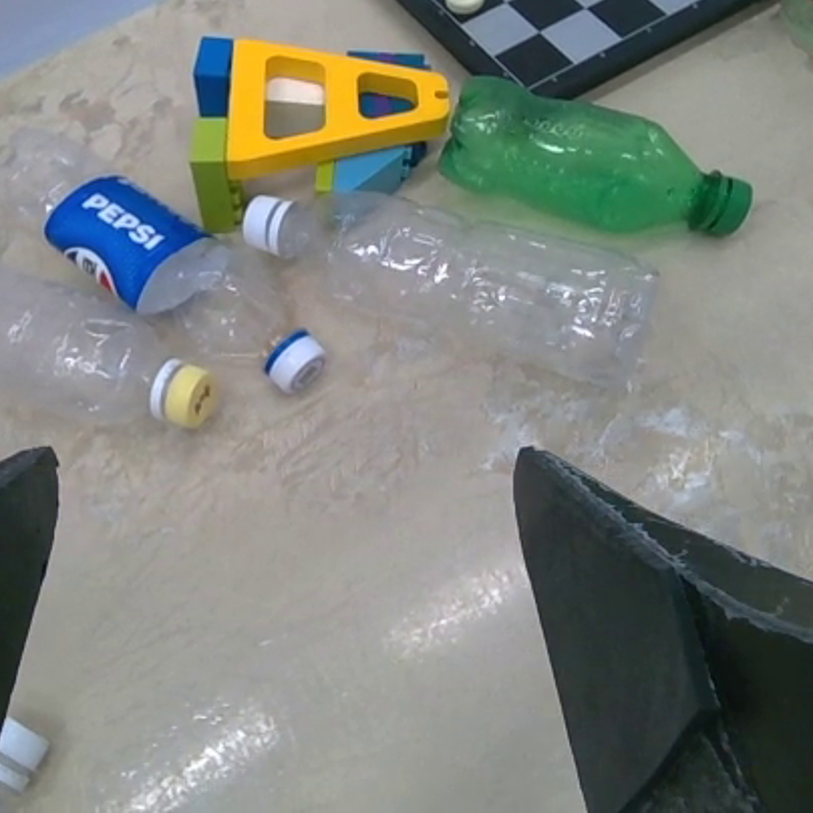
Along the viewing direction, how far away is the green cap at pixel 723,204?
~15.9 inches

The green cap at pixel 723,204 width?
~1.0 inches

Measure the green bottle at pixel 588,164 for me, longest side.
~6.3 inches

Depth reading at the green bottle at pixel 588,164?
~15.9 inches

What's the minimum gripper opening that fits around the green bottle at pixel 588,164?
~2.3 inches

